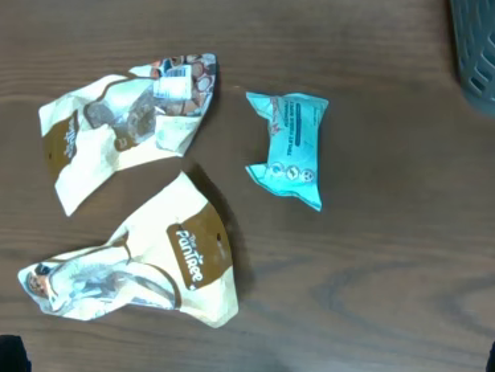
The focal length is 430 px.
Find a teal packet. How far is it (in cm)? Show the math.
Pixel: (287, 175)
Edges: (281, 197), (287, 95)
Apparent size = sqrt((287 - 281)**2 + (197 - 95)**2) = 102 px
True size ~ 10.5 cm
Depth = focal length * true size / apparent size = 430 * 10.5 / 102 = 44.3 cm
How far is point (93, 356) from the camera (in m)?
0.442
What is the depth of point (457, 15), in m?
0.417
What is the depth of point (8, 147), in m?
0.525
